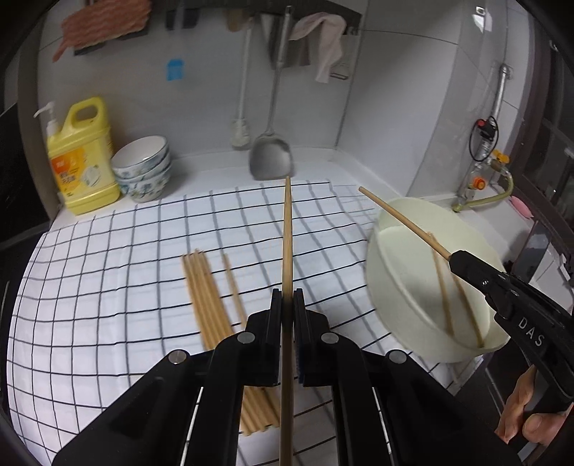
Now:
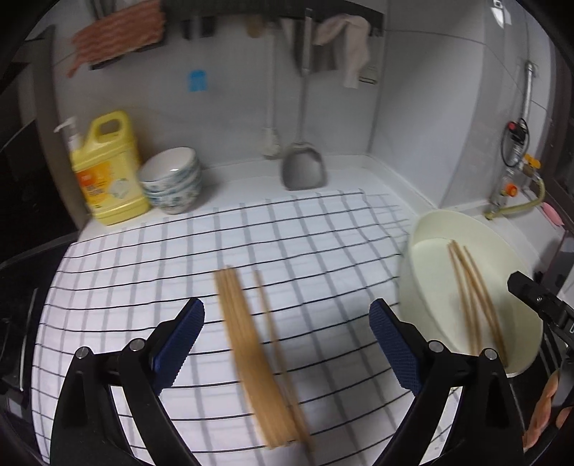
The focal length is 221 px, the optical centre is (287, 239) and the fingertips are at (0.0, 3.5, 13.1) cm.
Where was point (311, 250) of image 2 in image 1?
[278, 235]
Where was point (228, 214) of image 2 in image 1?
[197, 201]
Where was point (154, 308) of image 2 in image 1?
[123, 294]
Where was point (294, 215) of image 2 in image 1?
[262, 203]
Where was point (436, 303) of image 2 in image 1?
[405, 284]
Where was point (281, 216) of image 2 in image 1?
[249, 203]
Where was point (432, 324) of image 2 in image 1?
[403, 303]
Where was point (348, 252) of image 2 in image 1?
[315, 237]
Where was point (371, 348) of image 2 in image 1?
[341, 329]
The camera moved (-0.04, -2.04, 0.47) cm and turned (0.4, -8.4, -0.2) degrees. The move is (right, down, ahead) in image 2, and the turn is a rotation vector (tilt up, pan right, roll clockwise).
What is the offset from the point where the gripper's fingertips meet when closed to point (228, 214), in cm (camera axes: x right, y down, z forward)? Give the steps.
Match in image 1: (197, 201)
Lens distortion: too large to triangulate
Depth by eye ≈ 36.4 cm
Right of the camera ≈ -9.9 cm
Down from the camera ≈ -4.2 cm
From the fingertips = (right, down, depth) - fingertips = (-9.9, -4.2, 36.4) - (0.0, 3.5, 13.1) = (-9.9, -7.7, 23.3) cm
Between the fingers? no
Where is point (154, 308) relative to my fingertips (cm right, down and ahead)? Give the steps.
Match in image 1: (123, 294)
Lens distortion: too large to triangulate
Depth by eye ≈ 24.3 cm
Right of the camera ≈ -17.6 cm
Down from the camera ≈ 9.1 cm
From the fingertips = (right, down, depth) - fingertips = (-17.6, 9.1, 24.3) - (0.0, 3.5, 13.1) = (-17.6, 5.6, 11.2) cm
Between the fingers? no
